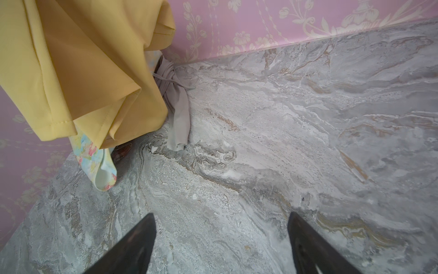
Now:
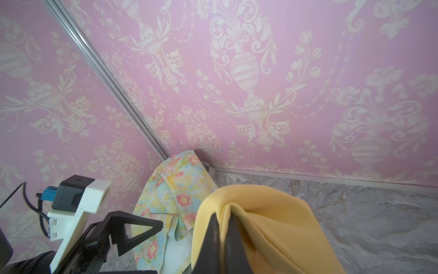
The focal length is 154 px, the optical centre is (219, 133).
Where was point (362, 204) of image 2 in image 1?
[350, 51]
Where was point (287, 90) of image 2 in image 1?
out of view
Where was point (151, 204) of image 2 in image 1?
hidden
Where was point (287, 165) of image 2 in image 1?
[261, 32]
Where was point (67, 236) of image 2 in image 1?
moved
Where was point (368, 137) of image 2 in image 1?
out of view
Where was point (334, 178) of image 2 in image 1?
[319, 35]
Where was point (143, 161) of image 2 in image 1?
hidden
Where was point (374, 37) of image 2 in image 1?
out of view
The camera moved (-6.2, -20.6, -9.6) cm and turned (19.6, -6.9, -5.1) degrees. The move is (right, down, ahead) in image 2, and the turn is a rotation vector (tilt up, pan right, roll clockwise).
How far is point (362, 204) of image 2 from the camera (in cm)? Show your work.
In image 1: (350, 51)
Lens distortion: small, but non-square pixels can throw off triangulation
Estimated depth ≈ 41.8 cm
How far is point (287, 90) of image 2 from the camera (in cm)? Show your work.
In image 1: out of view, so can't triangulate
Estimated depth ≈ 40.4 cm
